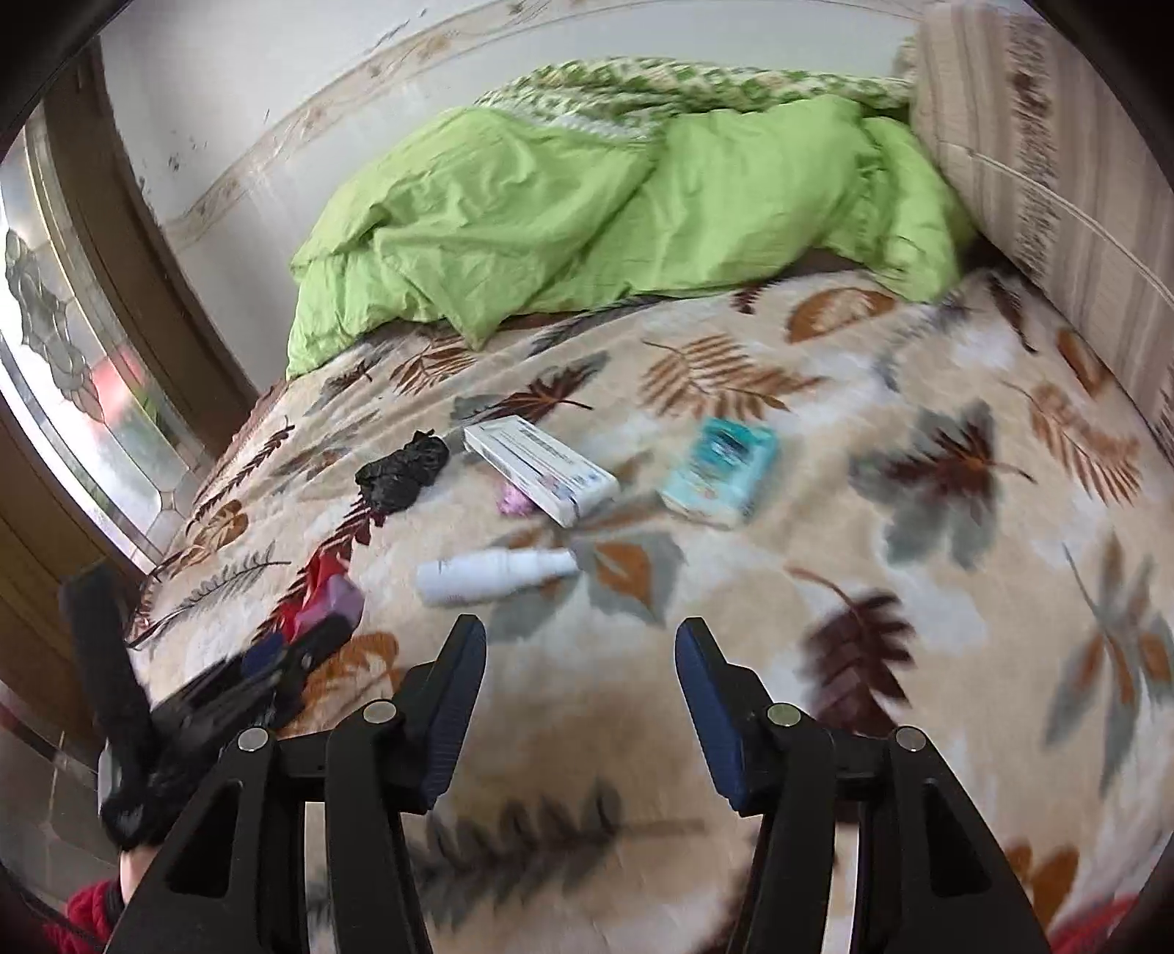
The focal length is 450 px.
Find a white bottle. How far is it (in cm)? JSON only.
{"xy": [491, 572], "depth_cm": 26.4}
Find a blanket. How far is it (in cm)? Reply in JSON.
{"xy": [880, 587], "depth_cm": 19.5}
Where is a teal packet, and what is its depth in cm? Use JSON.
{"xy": [723, 470], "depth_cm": 26.1}
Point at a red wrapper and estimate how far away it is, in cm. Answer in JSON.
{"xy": [315, 587], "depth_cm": 21.8}
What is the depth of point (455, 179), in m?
0.441
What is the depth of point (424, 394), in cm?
47.6
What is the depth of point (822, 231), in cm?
42.4
